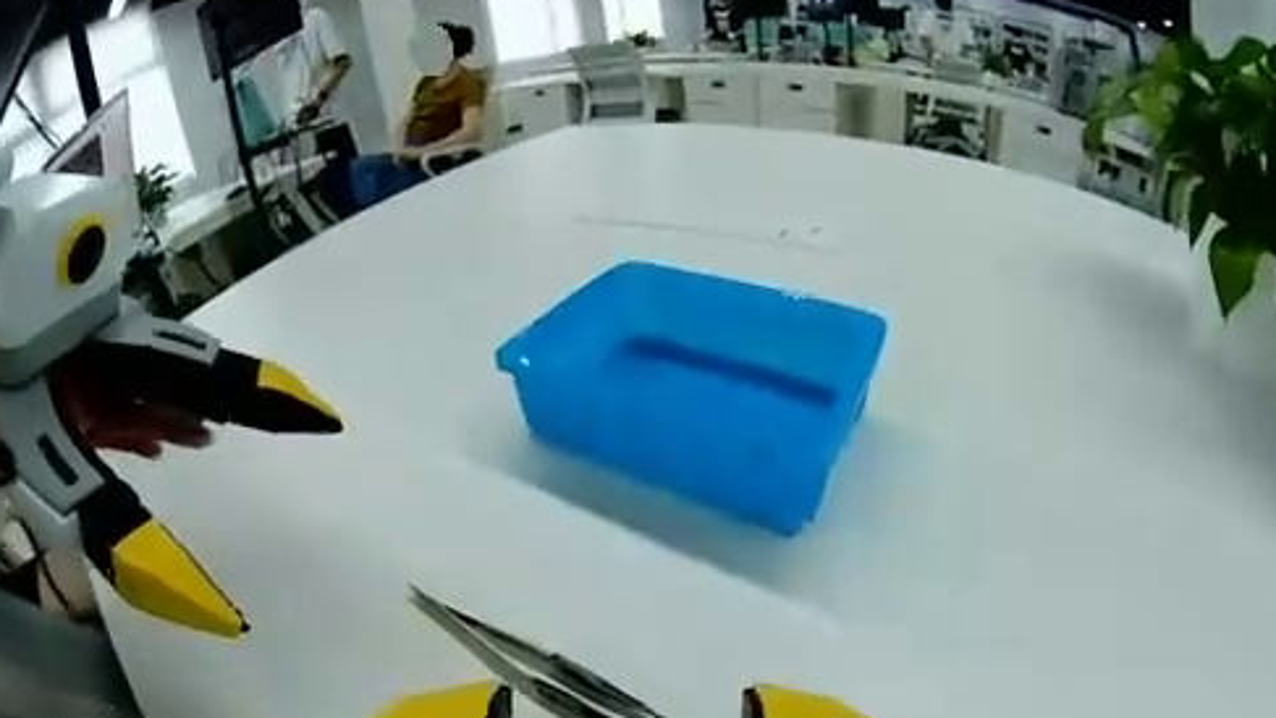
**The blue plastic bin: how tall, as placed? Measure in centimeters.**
The blue plastic bin stands 5.3 centimetres high.

